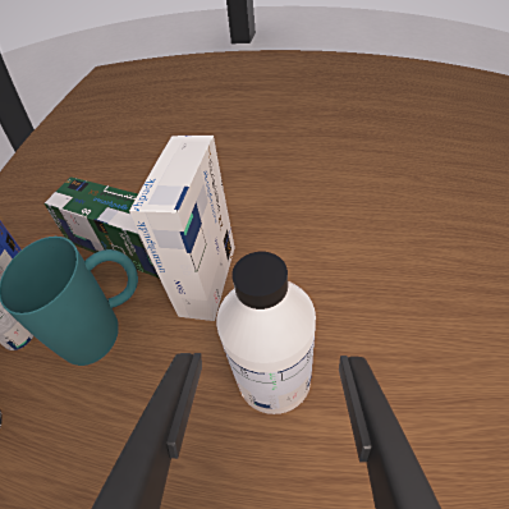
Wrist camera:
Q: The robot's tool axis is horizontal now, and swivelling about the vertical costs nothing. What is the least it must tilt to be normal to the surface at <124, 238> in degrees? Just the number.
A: 0
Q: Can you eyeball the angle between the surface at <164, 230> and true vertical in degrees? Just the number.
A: 0
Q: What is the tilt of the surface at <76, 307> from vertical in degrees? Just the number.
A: 1
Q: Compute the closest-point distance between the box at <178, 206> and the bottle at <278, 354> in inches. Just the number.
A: 2
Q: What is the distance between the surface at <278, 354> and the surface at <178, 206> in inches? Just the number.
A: 5
